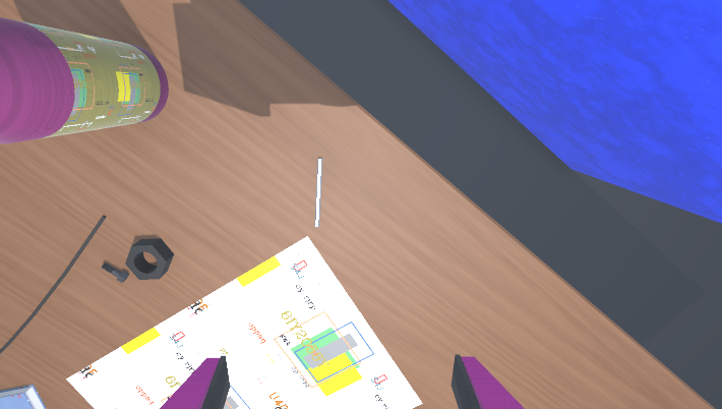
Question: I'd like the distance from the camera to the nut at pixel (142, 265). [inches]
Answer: 13.7 inches from the camera.

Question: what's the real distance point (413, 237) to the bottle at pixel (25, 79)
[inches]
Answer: Somewhere around 11.1 inches.

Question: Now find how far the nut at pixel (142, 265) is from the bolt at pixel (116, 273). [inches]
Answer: approx 1.1 inches

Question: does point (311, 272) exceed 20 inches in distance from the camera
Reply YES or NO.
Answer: NO.

